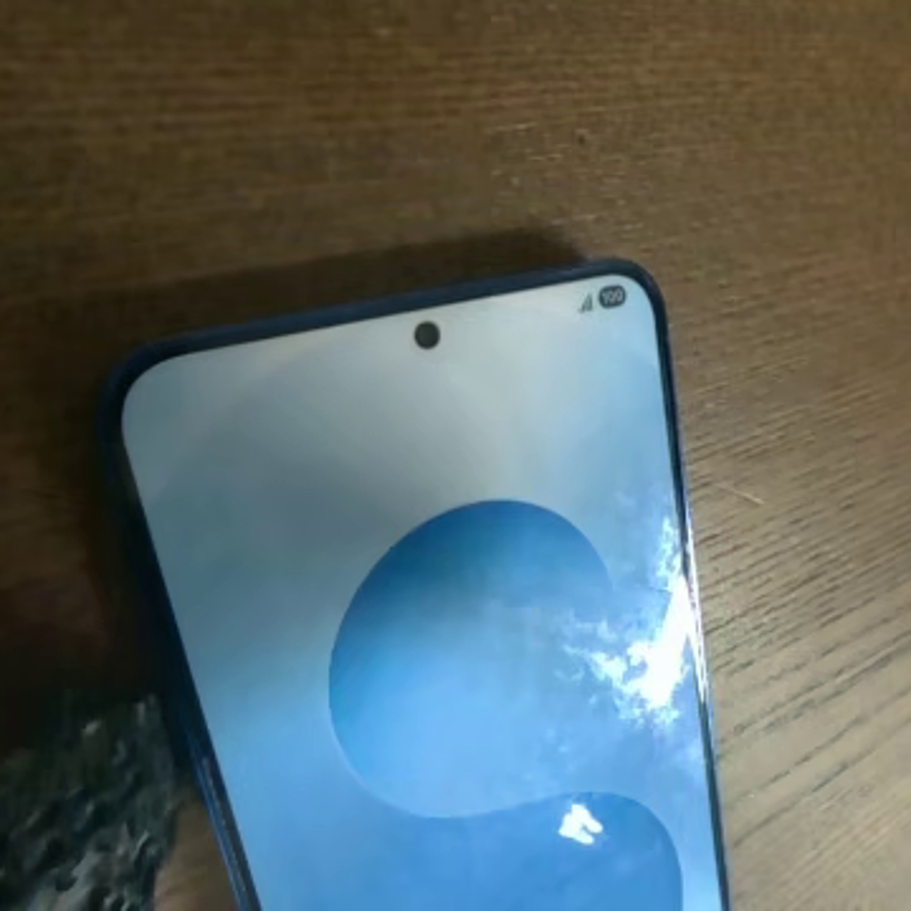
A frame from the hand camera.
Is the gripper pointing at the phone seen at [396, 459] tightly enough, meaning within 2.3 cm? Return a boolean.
False
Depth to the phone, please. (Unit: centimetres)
Around 9.8 cm.
